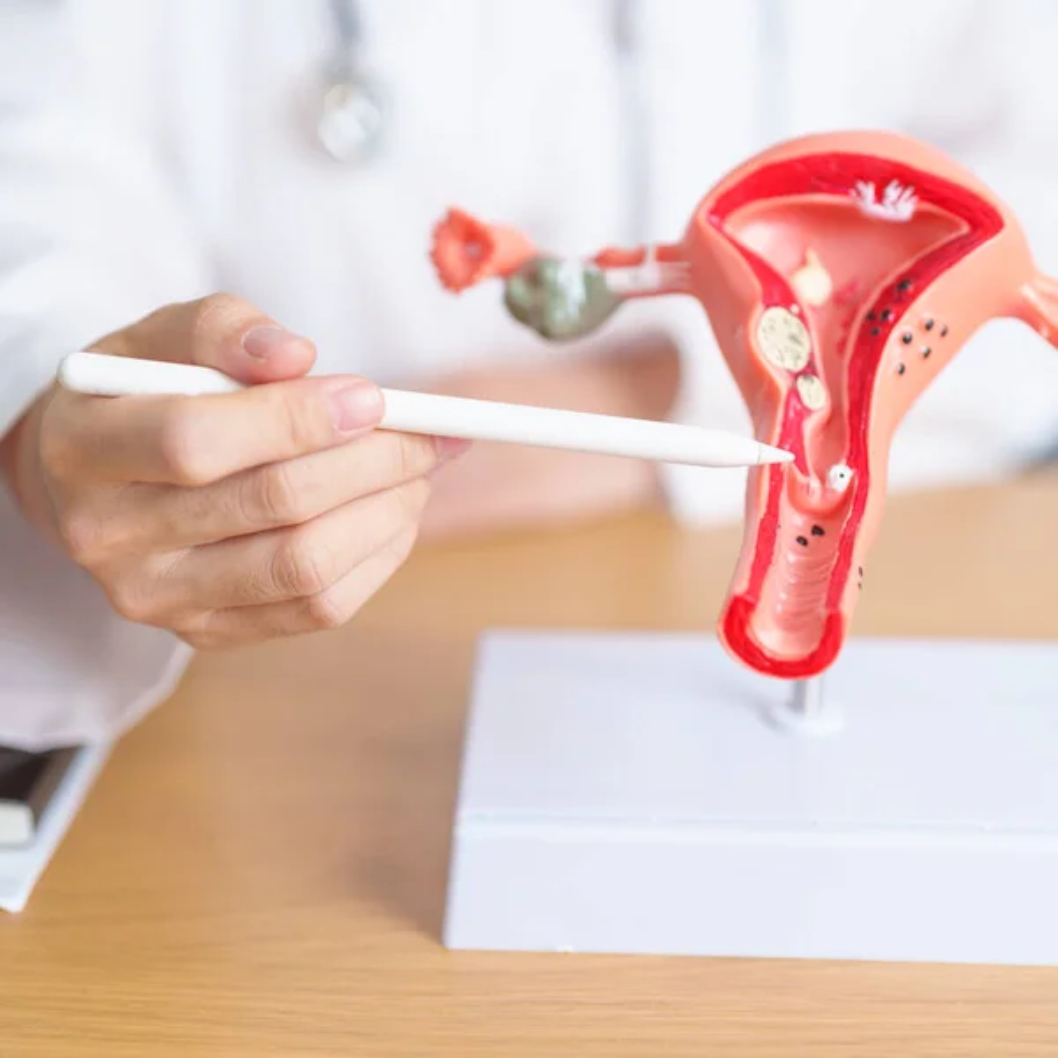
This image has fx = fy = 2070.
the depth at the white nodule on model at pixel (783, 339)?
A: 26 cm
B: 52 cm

B: 52 cm

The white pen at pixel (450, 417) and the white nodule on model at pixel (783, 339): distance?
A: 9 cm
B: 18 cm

A: 9 cm

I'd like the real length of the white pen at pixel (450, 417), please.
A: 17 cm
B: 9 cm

A: 17 cm

